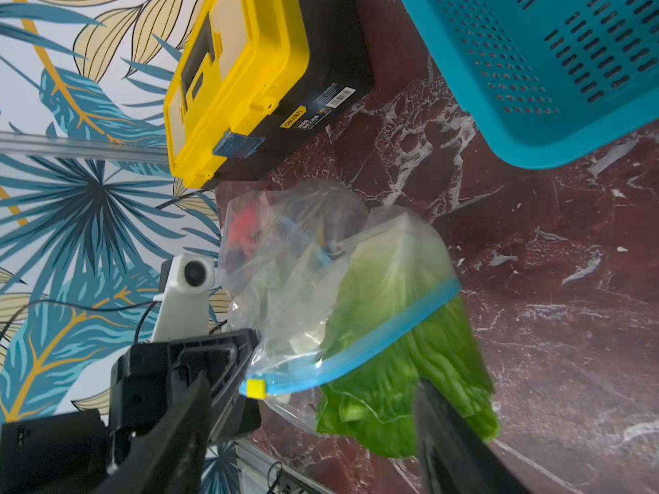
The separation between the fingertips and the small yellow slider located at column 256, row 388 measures 0.099 m.
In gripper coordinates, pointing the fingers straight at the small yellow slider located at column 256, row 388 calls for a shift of 0.032 m left and 0.075 m down.
